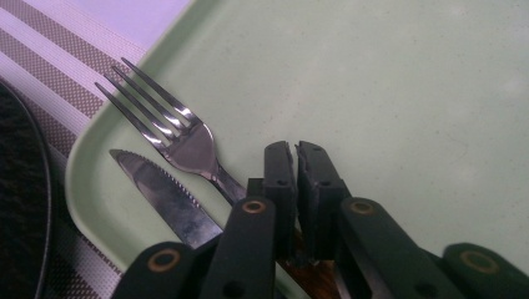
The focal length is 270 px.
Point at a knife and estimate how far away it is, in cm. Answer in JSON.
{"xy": [167, 196], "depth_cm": 12.0}
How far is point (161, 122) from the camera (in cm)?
13.0
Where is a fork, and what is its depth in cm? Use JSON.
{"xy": [187, 152], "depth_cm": 12.4}
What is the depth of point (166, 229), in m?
0.117
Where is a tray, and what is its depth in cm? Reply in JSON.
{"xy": [386, 80], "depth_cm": 12.3}
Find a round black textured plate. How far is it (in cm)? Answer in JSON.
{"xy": [24, 161], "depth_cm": 11.8}
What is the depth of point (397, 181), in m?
0.110
